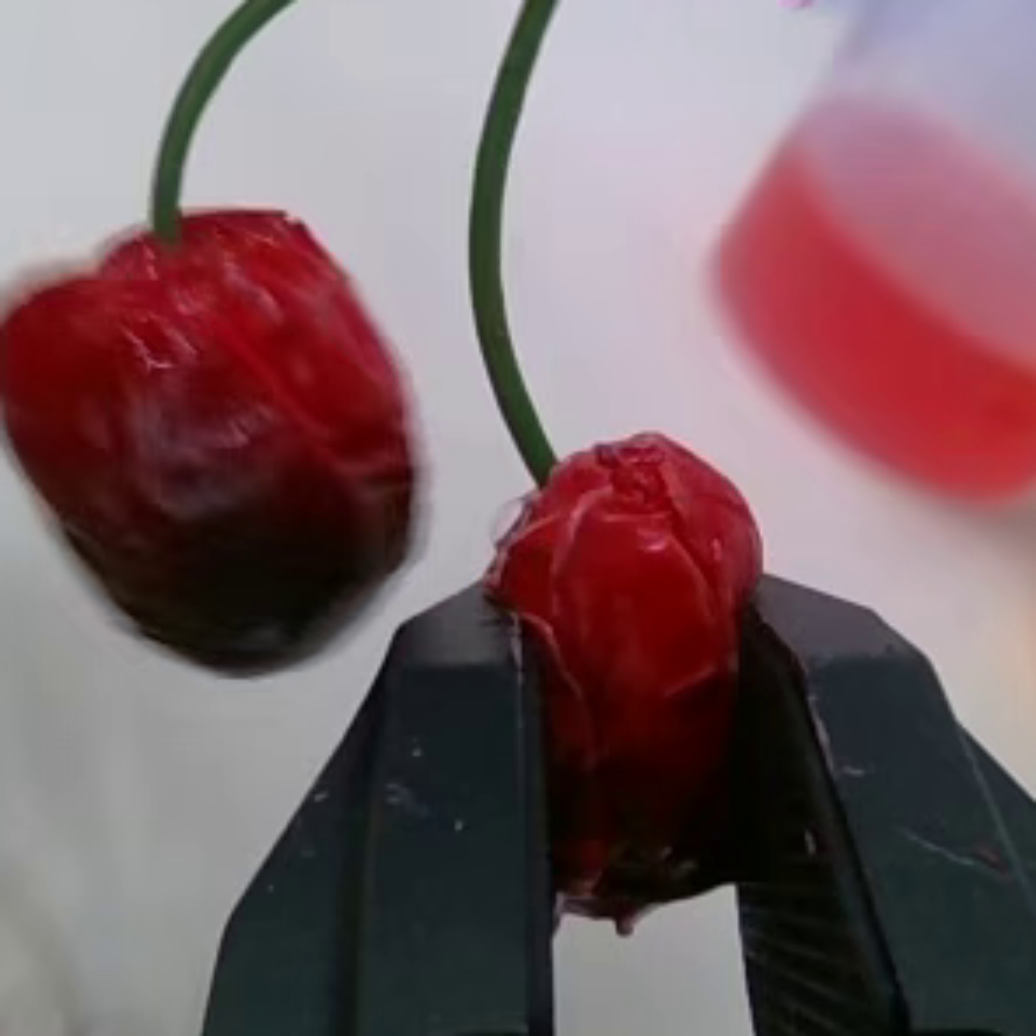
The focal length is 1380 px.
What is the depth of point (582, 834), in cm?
8.3
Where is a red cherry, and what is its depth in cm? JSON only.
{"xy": [197, 390], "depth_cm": 8.4}
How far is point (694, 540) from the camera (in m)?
0.09
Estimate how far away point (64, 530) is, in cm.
8.9
